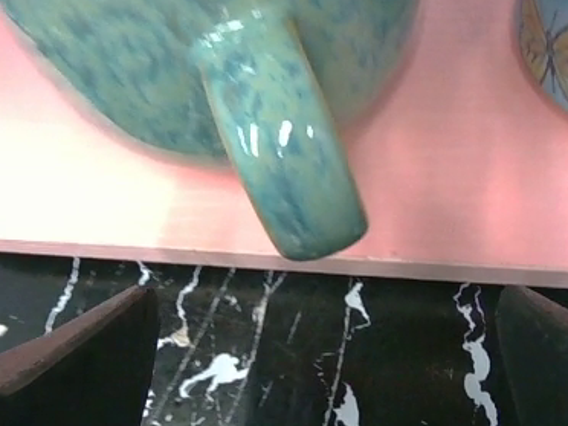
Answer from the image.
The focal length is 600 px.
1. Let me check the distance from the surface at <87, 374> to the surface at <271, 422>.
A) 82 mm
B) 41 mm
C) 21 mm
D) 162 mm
A) 82 mm
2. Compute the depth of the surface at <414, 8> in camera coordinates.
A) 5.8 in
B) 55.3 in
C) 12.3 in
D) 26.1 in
A) 5.8 in
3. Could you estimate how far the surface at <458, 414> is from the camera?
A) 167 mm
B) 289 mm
A) 167 mm
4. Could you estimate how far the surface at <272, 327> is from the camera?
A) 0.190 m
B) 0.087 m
A) 0.190 m
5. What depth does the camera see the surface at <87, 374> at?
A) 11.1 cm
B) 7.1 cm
A) 11.1 cm
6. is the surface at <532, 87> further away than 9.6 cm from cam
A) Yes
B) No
A) Yes
